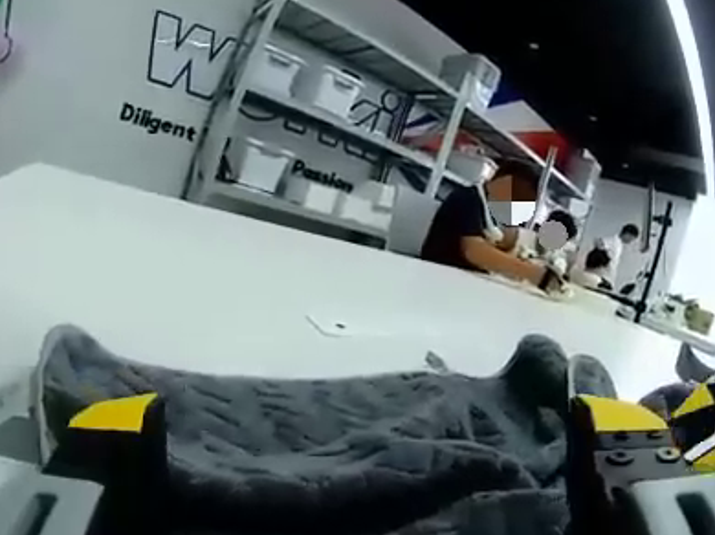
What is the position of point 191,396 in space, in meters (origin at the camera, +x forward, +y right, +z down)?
(0.205, -0.098, 0.078)

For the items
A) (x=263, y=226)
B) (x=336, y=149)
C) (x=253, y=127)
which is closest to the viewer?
(x=263, y=226)

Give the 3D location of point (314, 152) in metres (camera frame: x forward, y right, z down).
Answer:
(2.830, -0.334, -0.861)

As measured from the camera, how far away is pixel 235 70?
218.3cm

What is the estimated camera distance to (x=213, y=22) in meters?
2.05

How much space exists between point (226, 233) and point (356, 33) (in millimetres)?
1906

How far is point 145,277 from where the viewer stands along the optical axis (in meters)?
0.36

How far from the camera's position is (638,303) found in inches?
75.59

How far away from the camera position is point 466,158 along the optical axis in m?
3.17

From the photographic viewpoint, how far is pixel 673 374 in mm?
653

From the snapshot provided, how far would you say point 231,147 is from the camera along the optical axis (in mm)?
2442

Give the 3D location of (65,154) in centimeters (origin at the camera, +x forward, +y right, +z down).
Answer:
(181.5, -183.2, -62.9)

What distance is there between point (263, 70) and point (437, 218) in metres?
1.26

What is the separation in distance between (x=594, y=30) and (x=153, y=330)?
11.578ft

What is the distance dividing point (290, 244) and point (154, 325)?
21.44 inches

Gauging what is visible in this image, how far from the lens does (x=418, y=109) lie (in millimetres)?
3171

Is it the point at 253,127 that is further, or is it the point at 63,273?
the point at 253,127

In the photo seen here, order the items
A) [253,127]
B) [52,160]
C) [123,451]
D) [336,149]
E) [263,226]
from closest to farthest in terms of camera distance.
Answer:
[123,451] < [263,226] < [52,160] < [253,127] < [336,149]

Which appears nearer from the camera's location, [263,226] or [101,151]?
[263,226]

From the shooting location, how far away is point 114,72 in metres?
1.82

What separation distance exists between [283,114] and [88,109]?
1.38 m

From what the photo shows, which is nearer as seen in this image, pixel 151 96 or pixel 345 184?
pixel 151 96

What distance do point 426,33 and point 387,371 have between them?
3.48 m
